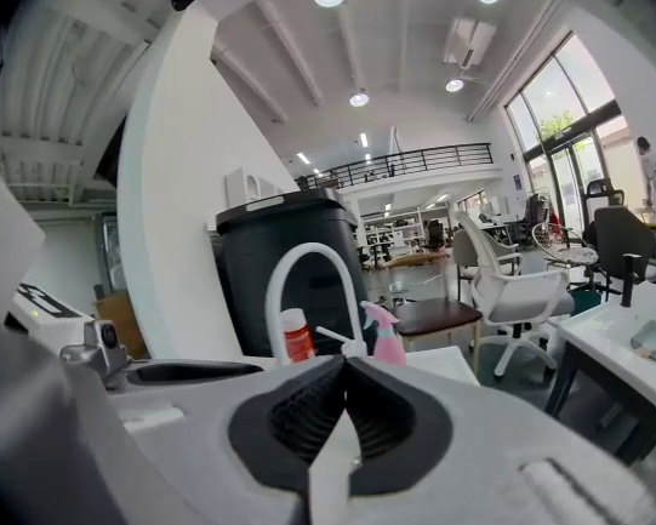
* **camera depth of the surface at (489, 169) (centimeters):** 412.5
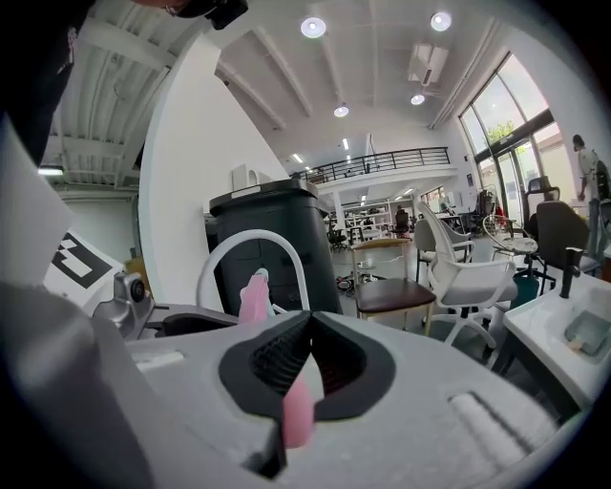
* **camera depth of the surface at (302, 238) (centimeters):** 59.2
